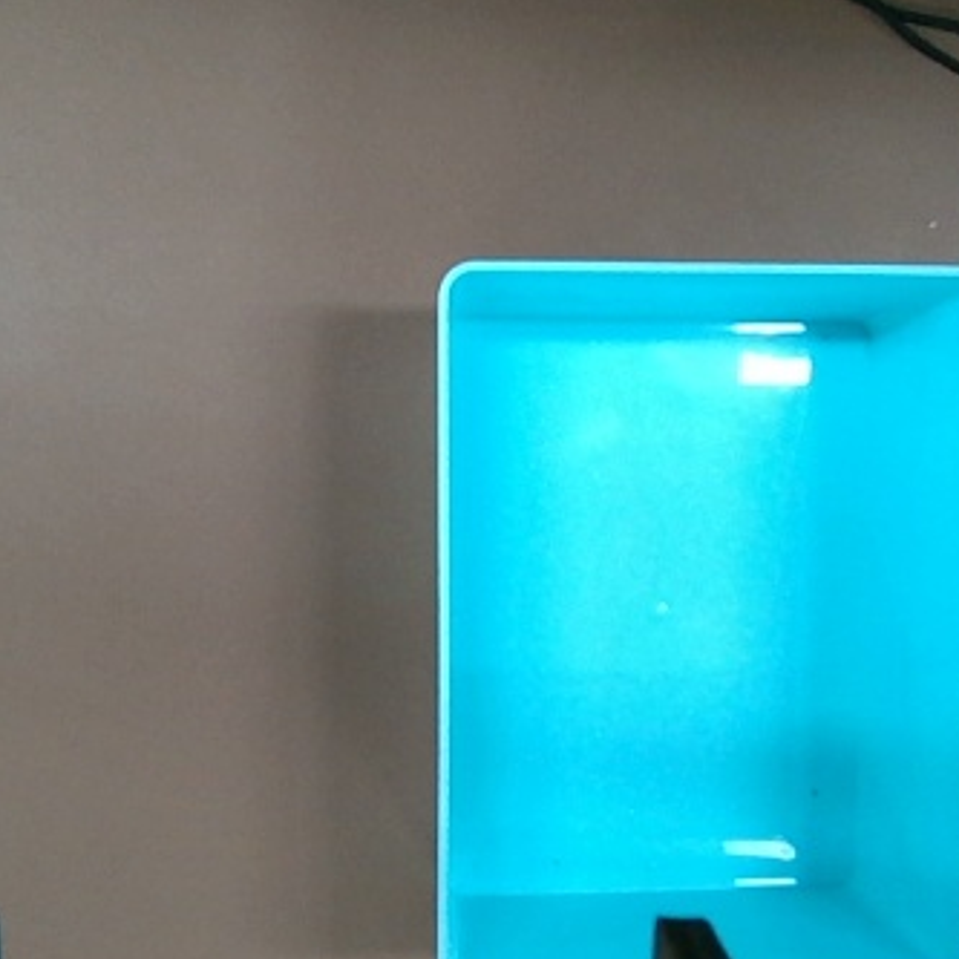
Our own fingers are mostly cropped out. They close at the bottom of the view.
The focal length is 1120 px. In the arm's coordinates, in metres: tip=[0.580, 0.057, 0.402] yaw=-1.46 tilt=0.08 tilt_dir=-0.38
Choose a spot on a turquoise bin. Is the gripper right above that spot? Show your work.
Turquoise bin: at (721, 482)
Going straight down, the gripper lands at: (350, 620)
Gap right in the picture ≈ 0.191 m
Gap up in the picture ≈ 0.068 m
Picture right, in the arm's axes = (cos(yaw), sin(yaw)) = (cos(-1.46), sin(-1.46)) = (0.111, -0.994)
Picture up, in the arm's axes = (-sin(yaw), cos(yaw)) = (0.994, 0.111)
Move = gap right × picture right + gap up × picture up = 0.191 × (0.111, -0.994) + 0.068 × (0.994, 0.111) = (0.089, -0.182) m
New position = tip + move = (0.580, 0.057) + (0.089, -0.182) = (0.669, -0.125) m
Length of the move = √(0.089² + (-0.182)²) = 0.203 m
Lined up (within 0.02 m)? 0.203 ≥ 0.02, so no
